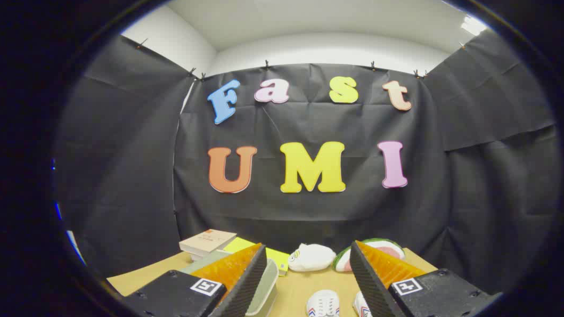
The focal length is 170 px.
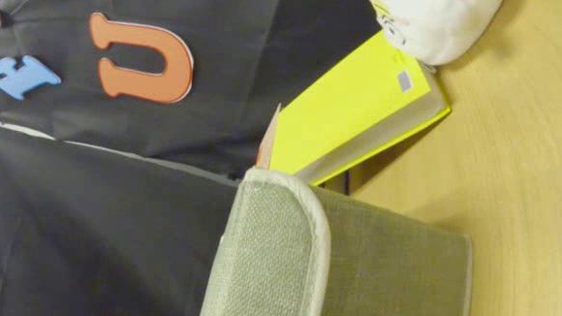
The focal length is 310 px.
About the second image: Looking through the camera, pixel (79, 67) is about 693 mm away.
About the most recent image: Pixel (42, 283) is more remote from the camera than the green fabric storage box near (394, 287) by 588 mm.
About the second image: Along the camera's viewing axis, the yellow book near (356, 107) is 350 mm out.
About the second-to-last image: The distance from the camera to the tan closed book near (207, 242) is 554 mm.
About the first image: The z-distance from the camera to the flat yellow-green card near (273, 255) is 588 mm.
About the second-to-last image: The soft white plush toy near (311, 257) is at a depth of 518 mm.
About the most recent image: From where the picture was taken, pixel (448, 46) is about 233 mm away.
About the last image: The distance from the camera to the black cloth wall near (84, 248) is 822 mm.
